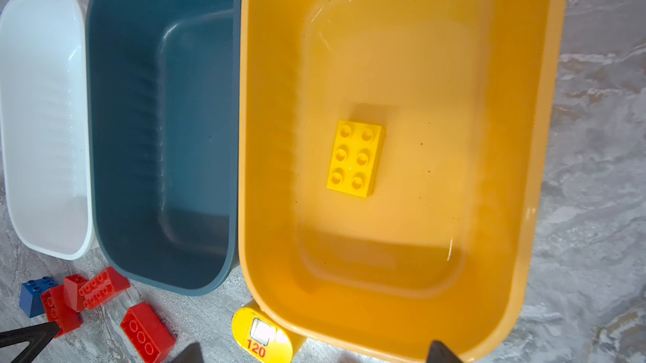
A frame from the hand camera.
[request] How wide must the gripper open to fit around the square yellow brick @ (355, 156) (meters)?
[reply] ~0.033 m.
[request] What's the distance between the square yellow brick @ (355, 156) and the yellow container @ (399, 268) (meters)?
[reply] ~0.088 m.
